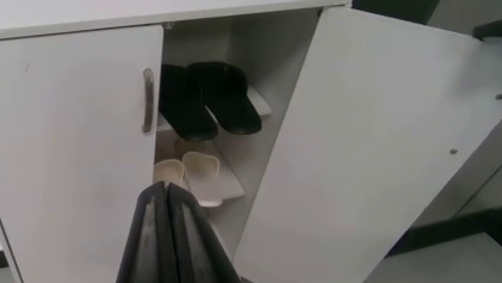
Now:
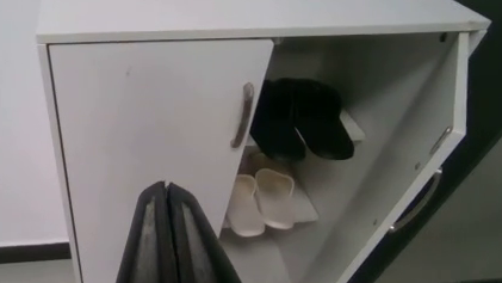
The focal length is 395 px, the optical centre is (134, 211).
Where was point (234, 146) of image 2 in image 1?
[145, 131]
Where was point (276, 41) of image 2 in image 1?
[166, 26]
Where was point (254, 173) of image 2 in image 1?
[181, 157]
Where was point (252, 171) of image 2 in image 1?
[178, 155]
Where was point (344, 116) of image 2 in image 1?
[251, 93]
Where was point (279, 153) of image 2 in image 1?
[193, 133]
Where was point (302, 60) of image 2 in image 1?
[210, 44]
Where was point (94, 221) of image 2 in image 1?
[23, 221]
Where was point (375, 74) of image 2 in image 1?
[272, 51]
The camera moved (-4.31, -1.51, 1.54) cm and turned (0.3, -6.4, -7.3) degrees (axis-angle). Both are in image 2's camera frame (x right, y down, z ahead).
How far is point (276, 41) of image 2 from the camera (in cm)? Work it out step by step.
In image 1: (166, 26)
Lens distortion: small
Without the rotation = (166, 26) rotated by (-0.3, 6.4, 7.3) degrees = (234, 34)
Parallax in x = 234 − 276 = -42 px
Pixels from centre = 234 − 134 = 100 px
Depth = (focal length × move right − pixels from centre × move ahead) ÷ parallax = (395 × (-4.31) − 100 × 1.54) ÷ (-42) = (-1702.45 − 154) ÷ (-42) = -1856.45 ÷ (-42) = 44.2 cm
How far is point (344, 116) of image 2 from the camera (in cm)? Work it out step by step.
In image 1: (251, 93)
Lens distortion: small
Without the rotation = (251, 93) rotated by (-0.3, 6.4, 7.3) degrees = (315, 110)
Parallax in x = 315 − 344 = -29 px
Pixels from centre = 315 − 134 = 181 px
Depth = (focal length × move right − pixels from centre × move ahead) ÷ parallax = (395 × (-4.31) − 181 × 1.54) ÷ (-29) = (-1702.45 − 278.74) ÷ (-29) = -1981.19 ÷ (-29) = 68.3 cm
